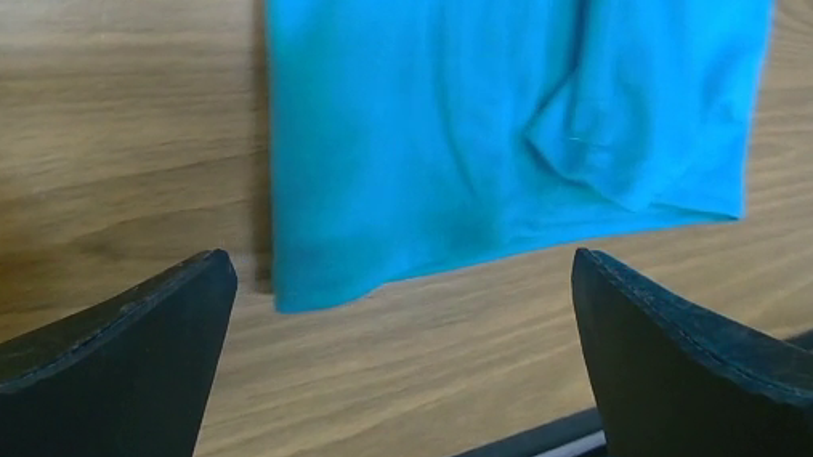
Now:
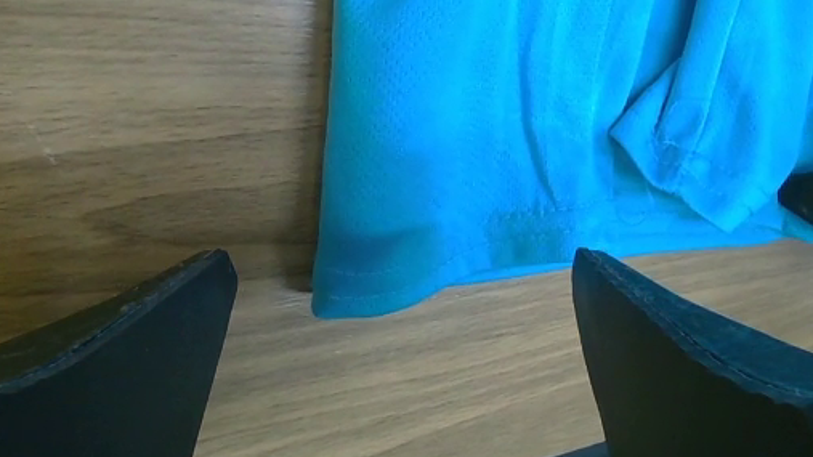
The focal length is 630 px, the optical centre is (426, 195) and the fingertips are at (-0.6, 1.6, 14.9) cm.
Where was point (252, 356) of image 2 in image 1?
[227, 353]
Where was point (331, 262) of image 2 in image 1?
[288, 264]
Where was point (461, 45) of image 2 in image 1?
[380, 74]
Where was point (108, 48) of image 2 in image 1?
[83, 101]
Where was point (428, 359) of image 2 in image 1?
[387, 347]
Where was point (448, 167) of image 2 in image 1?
[382, 176]
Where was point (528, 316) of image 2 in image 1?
[474, 304]
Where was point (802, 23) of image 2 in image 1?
[681, 27]
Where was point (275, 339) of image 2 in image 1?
[245, 336]
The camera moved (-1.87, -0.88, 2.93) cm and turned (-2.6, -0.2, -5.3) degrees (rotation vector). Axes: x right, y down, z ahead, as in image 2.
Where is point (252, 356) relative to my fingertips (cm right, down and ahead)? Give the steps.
Match in image 1: (227, 353)
Lens distortion: small
Corrected for the turn = (227, 353) rotated by (2.6, 0.2, 5.3) degrees = (219, 304)
Shift in y = 304 - 356 = -52 px
Pixels from centre = 304 - 195 = 109 px
Depth = (focal length * move down - pixels from centre * move ahead) / shift = (630 * (-0.88) - 109 * 2.93) / (-52) = (-554.4 - 319.37) / (-52) = -873.77 / (-52) = 16.8 cm
Right of the camera = (x - centre x) * depth / focal length = (252 - 426) * 16.8 / 630 = -4.6 cm
Down from the camera = (y - centre y) * depth / focal length = (356 - 195) * 16.8 / 630 = 4.3 cm
From the fingertips = (right, down, depth) - fingertips = (-4.6, 4.3, 16.8) - (-0.6, 1.6, 14.9) = (-4.0, 2.7, 1.9) cm
Would closing now pinch that exact spot? no
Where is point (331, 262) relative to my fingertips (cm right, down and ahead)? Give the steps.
Match in image 1: (288, 264)
Lens distortion: small
Corrected for the turn = (288, 264) rotated by (2.6, 0.2, 5.3) degrees = (286, 222)
Shift in x = 286 - 331 = -45 px
Pixels from centre = 286 - 426 = -140 px
Depth = (focal length * move right - pixels from centre * move ahead) / shift = (630 * (-1.87) - (-140) * 2.93) / (-45) = (-1178.1 - (-410.2)) / (-45) = -767.9 / (-45) = 17.1 cm
Right of the camera = (x - centre x) * depth / focal length = (331 - 426) * 17.1 / 630 = -2.6 cm
Down from the camera = (y - centre y) * depth / focal length = (262 - 195) * 17.1 / 630 = 1.8 cm
From the fingertips = (right, down, depth) - fingertips = (-2.6, 1.8, 17.1) - (-0.6, 1.6, 14.9) = (-2.0, 0.2, 2.2) cm
Would closing now pinch that exact spot? maybe
